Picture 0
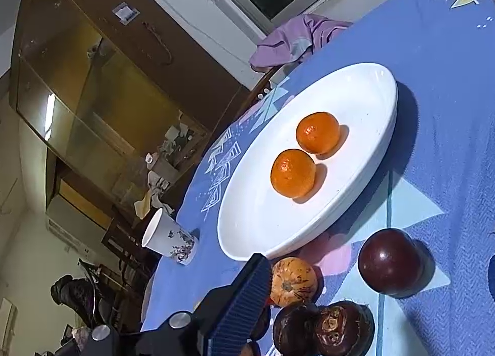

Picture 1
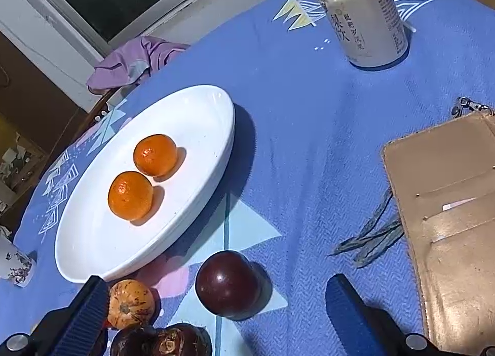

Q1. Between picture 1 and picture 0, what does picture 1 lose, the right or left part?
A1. left

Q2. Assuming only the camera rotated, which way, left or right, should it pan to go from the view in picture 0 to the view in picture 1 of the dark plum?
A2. right

